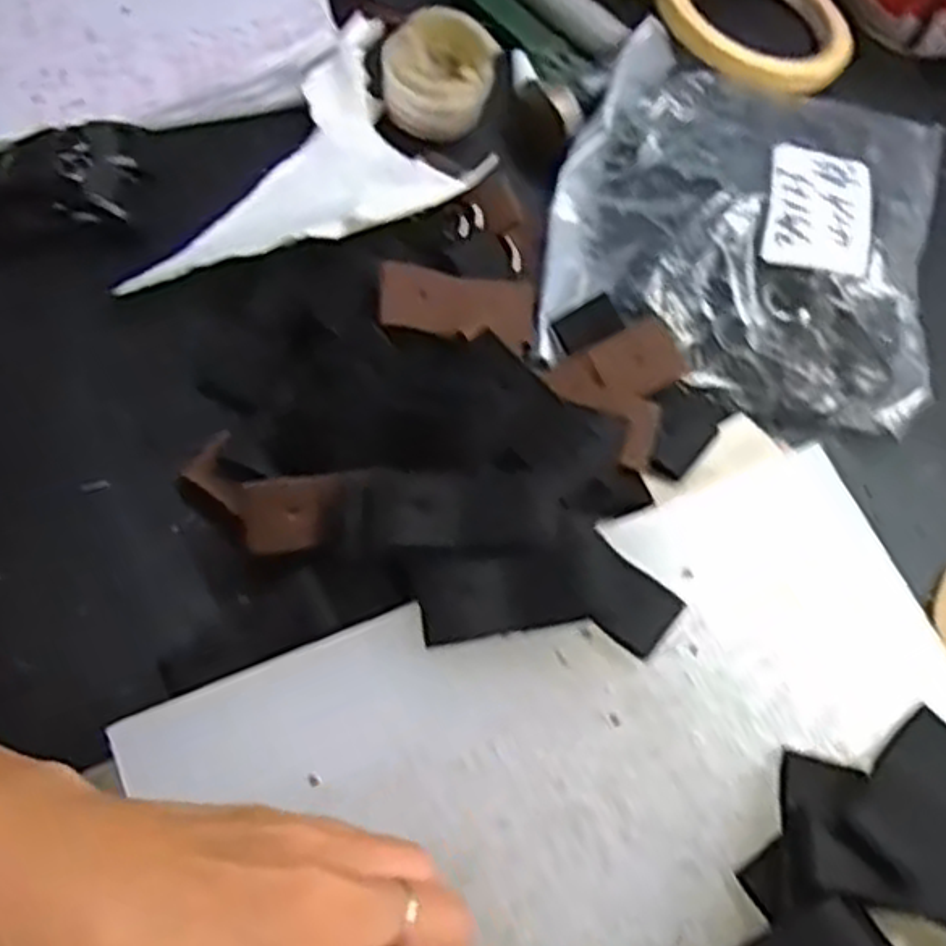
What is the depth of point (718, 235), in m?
0.416
